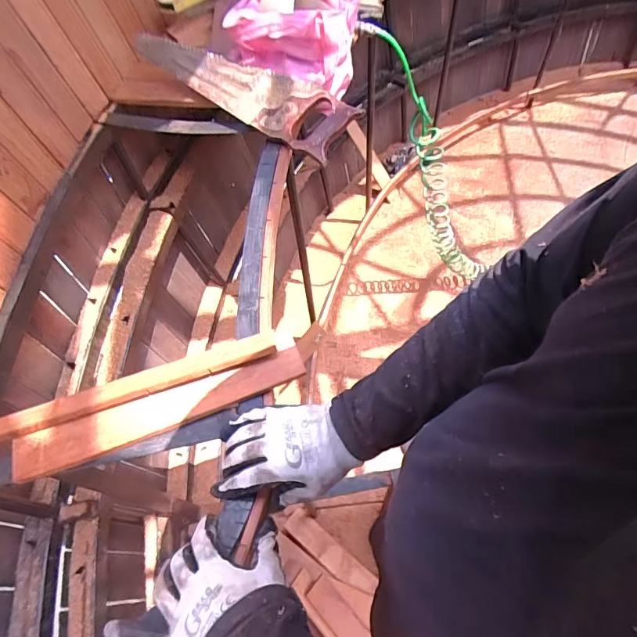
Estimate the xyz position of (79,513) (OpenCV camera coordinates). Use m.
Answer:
(-0.365, 0.298, 0.674)

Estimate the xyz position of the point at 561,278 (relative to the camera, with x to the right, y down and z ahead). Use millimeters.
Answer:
(174, -28, 316)

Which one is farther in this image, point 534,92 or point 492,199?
point 534,92

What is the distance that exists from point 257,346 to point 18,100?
1.879 ft

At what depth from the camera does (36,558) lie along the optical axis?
63.9 centimetres

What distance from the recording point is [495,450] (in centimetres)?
26.3

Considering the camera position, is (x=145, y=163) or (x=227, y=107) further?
(x=145, y=163)

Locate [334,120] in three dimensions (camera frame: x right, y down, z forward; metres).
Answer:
(0.026, -0.316, 0.704)

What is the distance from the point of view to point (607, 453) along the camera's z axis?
0.182 metres

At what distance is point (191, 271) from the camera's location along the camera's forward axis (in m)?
1.178

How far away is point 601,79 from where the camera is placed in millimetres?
2113

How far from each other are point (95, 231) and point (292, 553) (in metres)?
0.875

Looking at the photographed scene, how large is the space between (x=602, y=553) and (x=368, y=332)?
4.318 ft

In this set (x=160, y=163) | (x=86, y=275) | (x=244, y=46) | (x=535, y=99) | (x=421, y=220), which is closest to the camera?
(x=244, y=46)

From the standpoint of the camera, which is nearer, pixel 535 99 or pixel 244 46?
pixel 244 46

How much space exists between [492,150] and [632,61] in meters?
0.904

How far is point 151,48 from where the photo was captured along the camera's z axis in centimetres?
84.0

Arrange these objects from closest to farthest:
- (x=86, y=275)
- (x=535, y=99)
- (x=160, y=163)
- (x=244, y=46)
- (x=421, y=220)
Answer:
(x=244, y=46), (x=86, y=275), (x=160, y=163), (x=421, y=220), (x=535, y=99)

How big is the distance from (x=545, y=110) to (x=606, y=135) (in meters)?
0.289

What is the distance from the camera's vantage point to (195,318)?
46.91 inches

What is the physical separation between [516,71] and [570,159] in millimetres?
575

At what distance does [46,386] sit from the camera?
0.743 meters

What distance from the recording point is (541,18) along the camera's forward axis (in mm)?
2040
